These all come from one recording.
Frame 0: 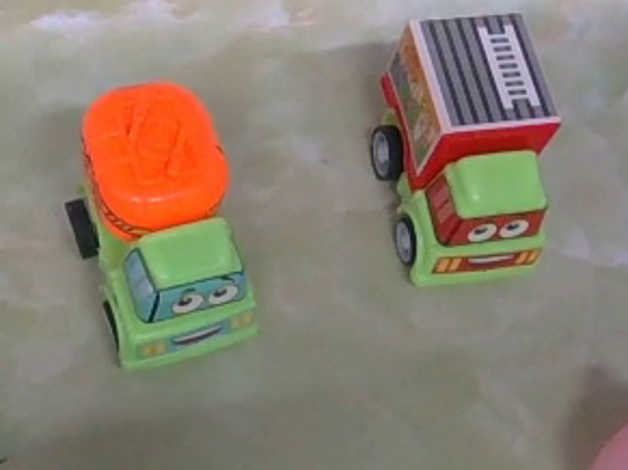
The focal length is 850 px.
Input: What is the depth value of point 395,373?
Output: 7.2 inches
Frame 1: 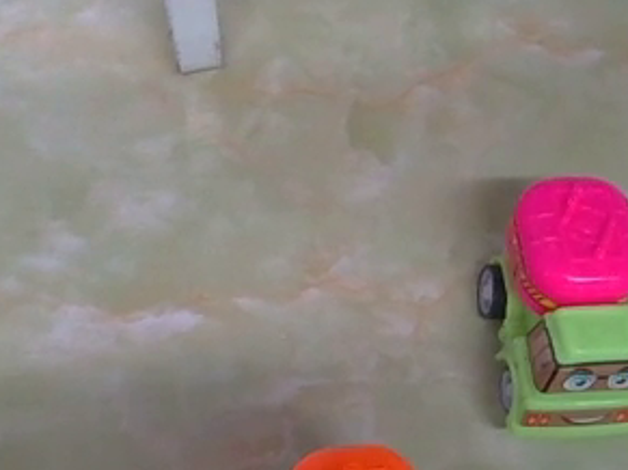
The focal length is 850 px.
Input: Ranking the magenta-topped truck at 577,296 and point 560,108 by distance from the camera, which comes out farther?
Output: point 560,108
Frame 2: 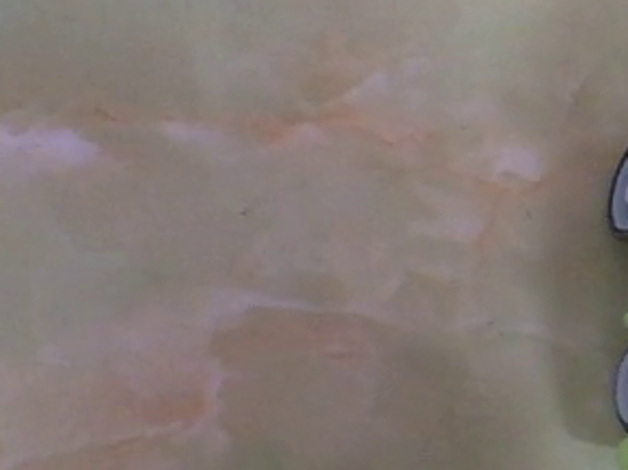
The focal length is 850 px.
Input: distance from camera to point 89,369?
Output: 4.0 inches
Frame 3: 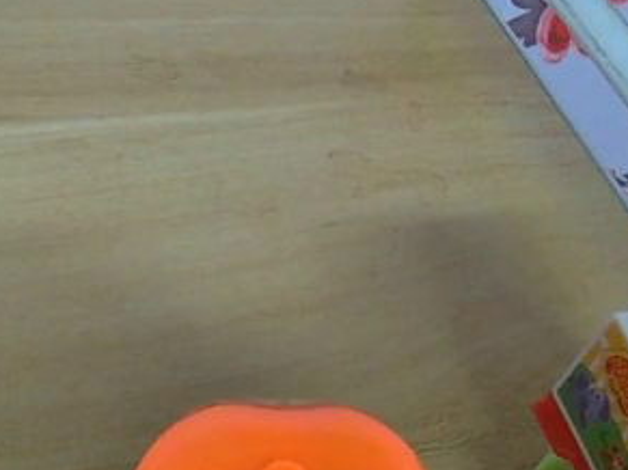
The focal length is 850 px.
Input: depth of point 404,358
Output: 5.3 inches
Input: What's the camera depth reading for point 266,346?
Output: 5.2 inches
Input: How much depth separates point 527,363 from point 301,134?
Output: 1.1 inches
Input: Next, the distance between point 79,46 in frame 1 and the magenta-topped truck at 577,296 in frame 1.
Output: 5.8 inches
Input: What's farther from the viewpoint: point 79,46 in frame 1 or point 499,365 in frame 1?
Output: point 79,46 in frame 1
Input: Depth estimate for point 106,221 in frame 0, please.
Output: 6.3 inches
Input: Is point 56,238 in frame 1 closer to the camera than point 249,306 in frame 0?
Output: no
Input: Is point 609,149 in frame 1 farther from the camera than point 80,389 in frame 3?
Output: yes
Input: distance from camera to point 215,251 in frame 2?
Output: 4.2 inches
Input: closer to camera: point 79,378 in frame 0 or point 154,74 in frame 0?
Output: point 79,378 in frame 0
